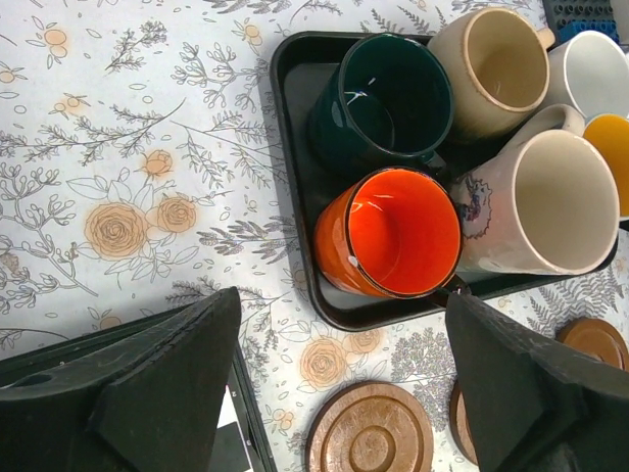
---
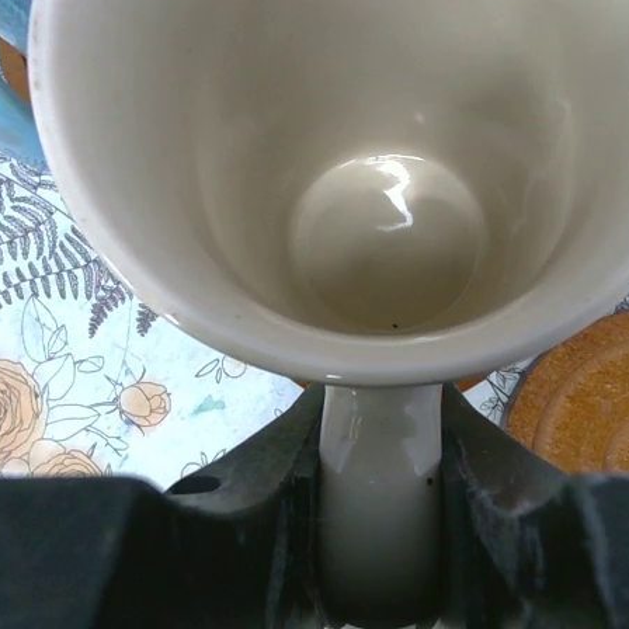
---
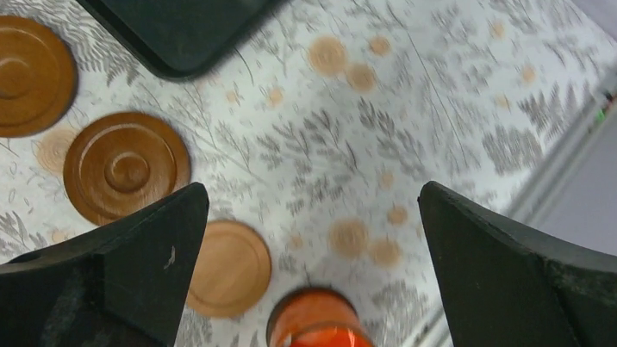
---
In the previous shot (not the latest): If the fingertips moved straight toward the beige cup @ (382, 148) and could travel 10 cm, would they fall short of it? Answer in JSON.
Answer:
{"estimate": false}
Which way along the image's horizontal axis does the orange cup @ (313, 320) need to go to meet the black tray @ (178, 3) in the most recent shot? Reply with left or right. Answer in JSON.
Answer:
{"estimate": "left"}
